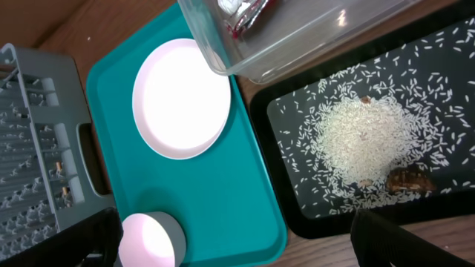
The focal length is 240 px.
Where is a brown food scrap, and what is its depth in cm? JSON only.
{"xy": [410, 179], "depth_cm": 25.3}
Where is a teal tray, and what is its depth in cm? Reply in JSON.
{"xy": [210, 188], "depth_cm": 37.7}
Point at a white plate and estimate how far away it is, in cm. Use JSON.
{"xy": [182, 93], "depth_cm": 39.1}
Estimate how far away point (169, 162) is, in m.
0.411
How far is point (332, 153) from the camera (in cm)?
30.0
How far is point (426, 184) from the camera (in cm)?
24.6
